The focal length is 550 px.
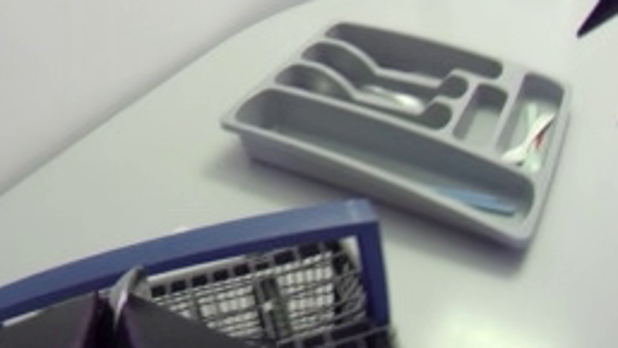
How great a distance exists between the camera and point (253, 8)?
3.191 feet

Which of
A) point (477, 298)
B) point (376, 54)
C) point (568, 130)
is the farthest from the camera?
point (376, 54)

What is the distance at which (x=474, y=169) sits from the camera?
0.55m

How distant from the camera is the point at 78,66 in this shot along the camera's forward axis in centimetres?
69.3

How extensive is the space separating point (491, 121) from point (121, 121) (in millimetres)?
503

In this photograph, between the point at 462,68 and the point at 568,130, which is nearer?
the point at 568,130

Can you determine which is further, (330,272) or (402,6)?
(402,6)

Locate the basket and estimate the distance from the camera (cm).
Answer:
(263,306), 33.2 cm

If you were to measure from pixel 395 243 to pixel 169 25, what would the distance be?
1.681 ft

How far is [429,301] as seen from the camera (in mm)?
466

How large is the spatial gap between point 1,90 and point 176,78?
0.29m

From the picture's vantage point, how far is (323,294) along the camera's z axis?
337mm

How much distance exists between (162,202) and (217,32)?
42.0 centimetres

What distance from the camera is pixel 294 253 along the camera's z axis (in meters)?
0.36

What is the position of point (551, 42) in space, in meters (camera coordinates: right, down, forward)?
(0.400, -0.194, 0.788)

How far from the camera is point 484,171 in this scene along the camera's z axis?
54.7 centimetres

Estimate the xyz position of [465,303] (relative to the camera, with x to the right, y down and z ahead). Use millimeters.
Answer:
(143, 109, 459)

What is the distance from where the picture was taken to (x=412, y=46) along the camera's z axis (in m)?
0.73
